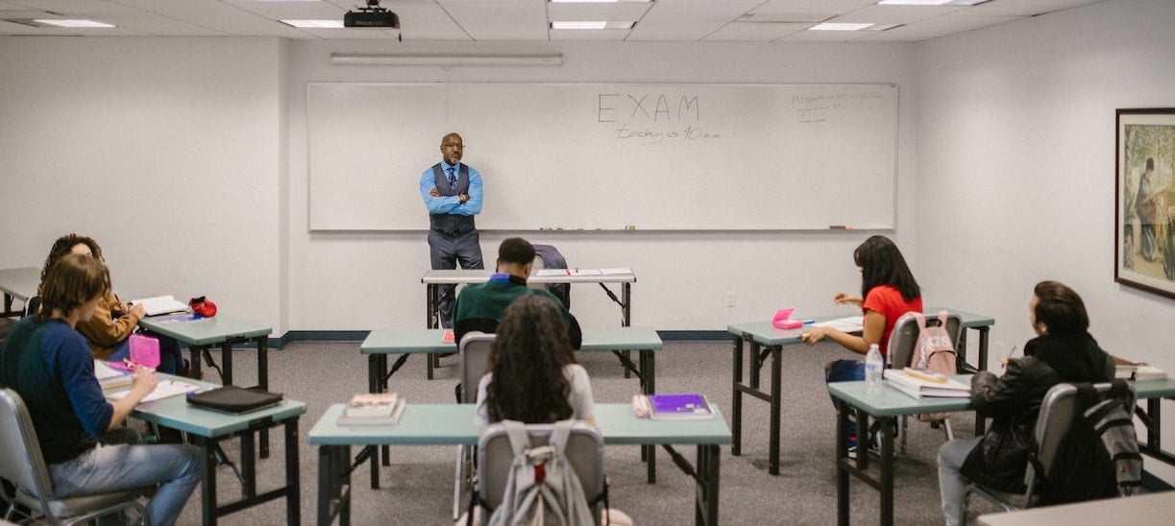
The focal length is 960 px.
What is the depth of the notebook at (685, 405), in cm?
334.6
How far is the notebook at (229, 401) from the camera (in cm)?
336.5
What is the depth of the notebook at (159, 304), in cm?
520.3
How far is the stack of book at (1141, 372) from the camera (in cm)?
391.4
